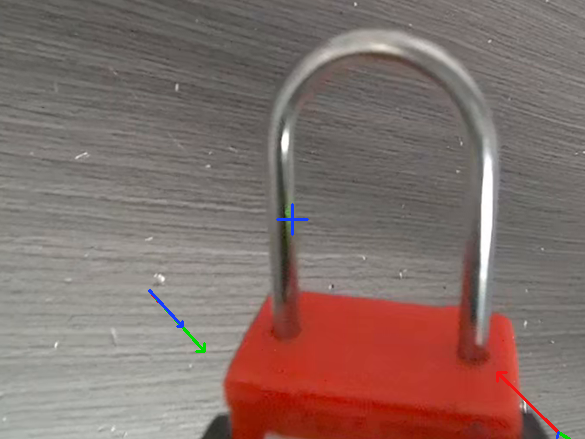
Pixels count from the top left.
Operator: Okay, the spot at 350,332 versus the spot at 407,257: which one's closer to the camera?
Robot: Pretty sure it's the spot at 350,332.
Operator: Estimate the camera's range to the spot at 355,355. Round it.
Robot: The depth is 0.09 m.
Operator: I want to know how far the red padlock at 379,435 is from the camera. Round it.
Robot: 0.08 m or so.
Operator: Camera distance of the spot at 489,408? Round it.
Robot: It's roughly 0.08 m from the lens.
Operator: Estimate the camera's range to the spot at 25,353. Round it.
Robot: About 0.23 m.
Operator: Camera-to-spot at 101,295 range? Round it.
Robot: It's roughly 0.24 m from the lens.
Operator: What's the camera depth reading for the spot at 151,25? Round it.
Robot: 0.23 m or so.
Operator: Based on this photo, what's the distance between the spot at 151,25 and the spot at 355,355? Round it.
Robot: Best guess: 0.19 m.
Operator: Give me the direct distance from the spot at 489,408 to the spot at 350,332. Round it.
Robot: Around 0.02 m, point to point.
